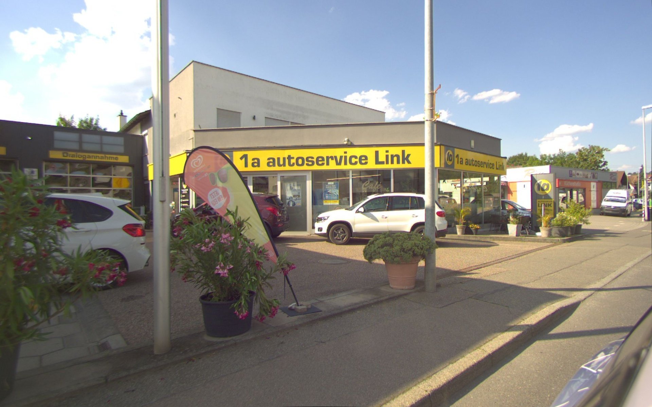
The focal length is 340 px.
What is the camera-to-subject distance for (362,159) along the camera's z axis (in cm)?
1268

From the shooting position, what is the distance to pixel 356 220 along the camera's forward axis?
10.6m

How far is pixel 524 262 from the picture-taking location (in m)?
7.72

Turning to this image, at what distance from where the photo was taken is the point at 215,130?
13.6m

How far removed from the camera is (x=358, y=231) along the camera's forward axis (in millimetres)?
10637

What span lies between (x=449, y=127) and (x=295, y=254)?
26.7ft

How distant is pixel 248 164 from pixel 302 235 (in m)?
3.45

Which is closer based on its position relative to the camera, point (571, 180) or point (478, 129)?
point (478, 129)

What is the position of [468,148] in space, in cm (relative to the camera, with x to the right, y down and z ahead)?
(599, -203, 1375)

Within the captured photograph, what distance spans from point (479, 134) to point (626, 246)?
6.46m

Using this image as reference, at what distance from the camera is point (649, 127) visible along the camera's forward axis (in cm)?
2439

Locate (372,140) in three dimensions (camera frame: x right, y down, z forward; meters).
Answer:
(1.94, -2.15, 12.86)

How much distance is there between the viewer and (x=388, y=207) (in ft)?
34.7

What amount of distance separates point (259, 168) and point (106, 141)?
36.2 feet

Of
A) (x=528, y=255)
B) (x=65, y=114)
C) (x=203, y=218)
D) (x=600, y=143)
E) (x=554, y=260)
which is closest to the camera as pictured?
(x=203, y=218)

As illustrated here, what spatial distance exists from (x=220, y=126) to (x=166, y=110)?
40.3ft

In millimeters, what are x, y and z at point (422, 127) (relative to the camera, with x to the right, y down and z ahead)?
(3763, -2592, 12616)

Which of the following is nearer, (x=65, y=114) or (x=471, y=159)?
(x=471, y=159)

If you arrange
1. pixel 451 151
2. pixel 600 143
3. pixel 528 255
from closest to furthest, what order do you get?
pixel 528 255, pixel 451 151, pixel 600 143

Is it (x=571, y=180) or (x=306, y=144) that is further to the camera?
(x=571, y=180)

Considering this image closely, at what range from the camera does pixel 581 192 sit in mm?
32489

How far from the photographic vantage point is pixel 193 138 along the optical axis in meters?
13.7

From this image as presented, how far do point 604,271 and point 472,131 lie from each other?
8.71 metres
